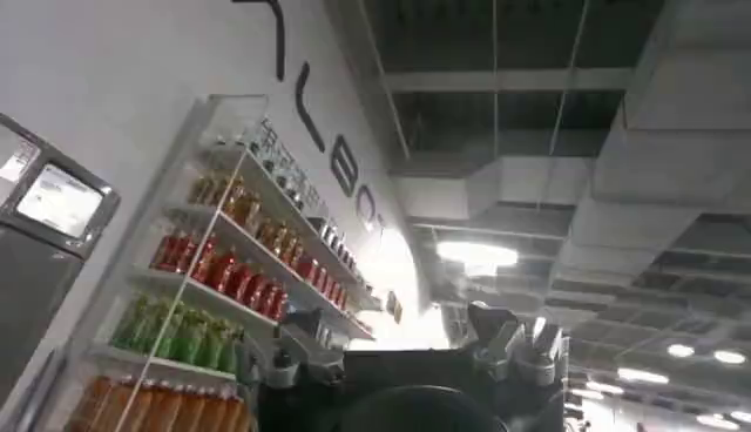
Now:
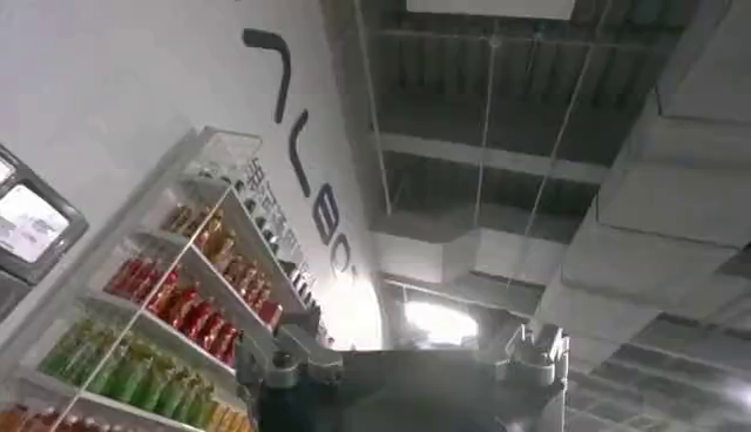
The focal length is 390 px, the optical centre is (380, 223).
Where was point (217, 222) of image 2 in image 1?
[240, 188]
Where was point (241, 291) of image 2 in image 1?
[275, 251]
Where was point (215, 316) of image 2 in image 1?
[256, 277]
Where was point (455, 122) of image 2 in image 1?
[463, 48]
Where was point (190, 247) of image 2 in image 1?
[219, 215]
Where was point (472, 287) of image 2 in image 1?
[501, 217]
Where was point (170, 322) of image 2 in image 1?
[215, 287]
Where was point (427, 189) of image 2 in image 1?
[443, 125]
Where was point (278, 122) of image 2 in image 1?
[281, 78]
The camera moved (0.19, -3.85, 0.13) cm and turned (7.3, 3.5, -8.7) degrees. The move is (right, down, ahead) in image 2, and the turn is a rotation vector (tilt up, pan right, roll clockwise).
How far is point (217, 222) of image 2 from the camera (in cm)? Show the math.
In image 1: (240, 188)
Lens distortion: small
Without the rotation = (240, 188) rotated by (-7.3, -3.5, 8.7) degrees = (217, 214)
Parallax in y = 214 − 222 = -8 px, too small to triangulate
Estimated depth ≈ 183.1 cm
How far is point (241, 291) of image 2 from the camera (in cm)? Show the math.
In image 1: (275, 251)
Lens distortion: small
Without the rotation = (275, 251) rotated by (-7.3, -3.5, 8.7) degrees = (240, 284)
Parallax in y = 284 − 291 = -7 px, too small to triangulate
Estimated depth ≈ 210.6 cm
